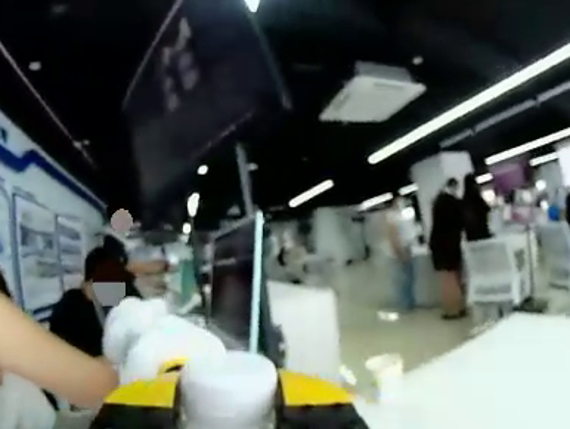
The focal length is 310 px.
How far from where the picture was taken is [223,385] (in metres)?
0.09

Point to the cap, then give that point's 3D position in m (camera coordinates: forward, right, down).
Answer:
[228,395], at (0.087, -0.016, 0.058)

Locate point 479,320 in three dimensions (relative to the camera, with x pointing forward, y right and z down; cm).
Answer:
(249.6, 193.6, 94.9)

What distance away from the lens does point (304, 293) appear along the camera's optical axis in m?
2.08

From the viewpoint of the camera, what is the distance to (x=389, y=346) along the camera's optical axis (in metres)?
2.60

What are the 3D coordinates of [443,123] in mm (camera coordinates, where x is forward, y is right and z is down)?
(4067, 2377, -1337)

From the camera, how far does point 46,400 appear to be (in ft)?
1.84

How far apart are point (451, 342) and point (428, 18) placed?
277.8 cm

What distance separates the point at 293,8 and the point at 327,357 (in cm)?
251.0

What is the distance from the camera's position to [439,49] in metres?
2.60

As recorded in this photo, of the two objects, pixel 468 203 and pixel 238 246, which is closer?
pixel 238 246

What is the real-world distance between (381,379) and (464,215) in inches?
113.05

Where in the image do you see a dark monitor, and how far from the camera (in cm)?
[234,283], 58.5 cm

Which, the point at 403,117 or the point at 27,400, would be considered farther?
the point at 403,117

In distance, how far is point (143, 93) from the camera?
680 mm

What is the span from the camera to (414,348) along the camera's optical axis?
94.95 inches

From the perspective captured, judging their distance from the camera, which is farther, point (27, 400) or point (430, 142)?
point (430, 142)

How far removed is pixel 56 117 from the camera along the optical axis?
261.9cm

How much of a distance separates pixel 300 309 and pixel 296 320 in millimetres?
71
